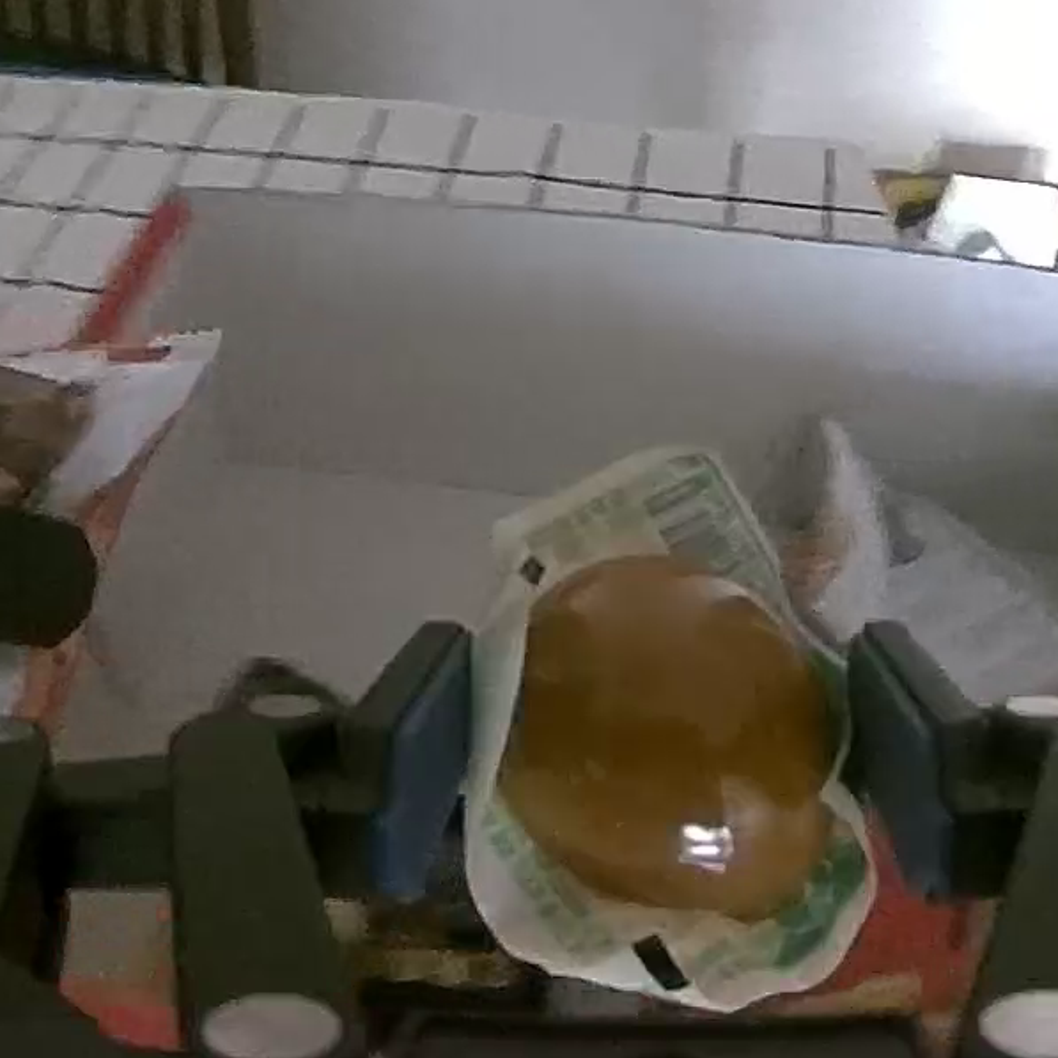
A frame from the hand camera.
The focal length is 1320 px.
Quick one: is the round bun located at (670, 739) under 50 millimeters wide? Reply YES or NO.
YES
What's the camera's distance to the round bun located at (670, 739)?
That's 119 millimeters.
